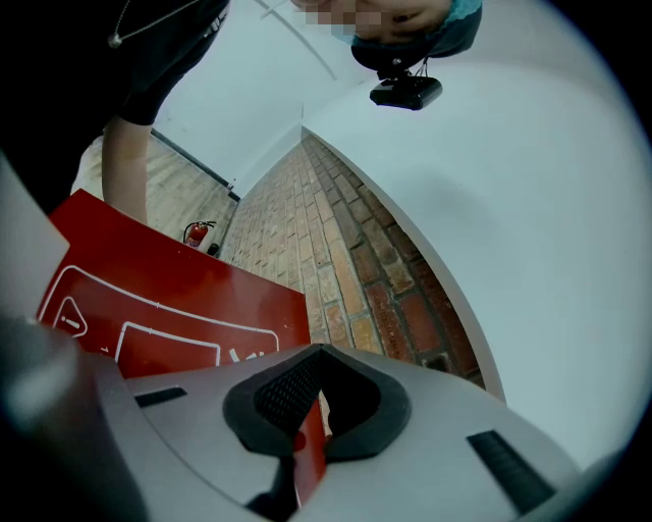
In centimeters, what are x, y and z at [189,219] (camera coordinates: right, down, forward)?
(-148.1, -56.6, 135.1)

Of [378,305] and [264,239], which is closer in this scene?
[378,305]

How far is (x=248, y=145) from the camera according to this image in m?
1.62

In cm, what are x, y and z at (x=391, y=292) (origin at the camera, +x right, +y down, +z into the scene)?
(14.8, 4.7, 31.4)

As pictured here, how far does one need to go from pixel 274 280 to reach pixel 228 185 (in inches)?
92.09

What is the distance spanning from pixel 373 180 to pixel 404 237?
155mm

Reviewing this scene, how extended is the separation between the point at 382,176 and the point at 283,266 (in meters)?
0.46

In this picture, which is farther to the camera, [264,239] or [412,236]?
[264,239]

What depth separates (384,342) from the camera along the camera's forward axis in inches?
11.04

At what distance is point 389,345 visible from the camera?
27.2 centimetres

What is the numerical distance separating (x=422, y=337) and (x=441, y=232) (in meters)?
0.19

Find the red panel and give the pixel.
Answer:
[152,295]

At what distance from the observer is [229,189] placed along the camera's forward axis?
203.6 centimetres

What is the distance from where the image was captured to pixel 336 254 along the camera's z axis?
45.5 centimetres

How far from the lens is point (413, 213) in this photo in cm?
19.7

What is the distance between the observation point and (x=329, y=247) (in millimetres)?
486

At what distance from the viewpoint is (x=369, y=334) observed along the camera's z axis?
1.001 feet

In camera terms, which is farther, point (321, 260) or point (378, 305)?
point (321, 260)
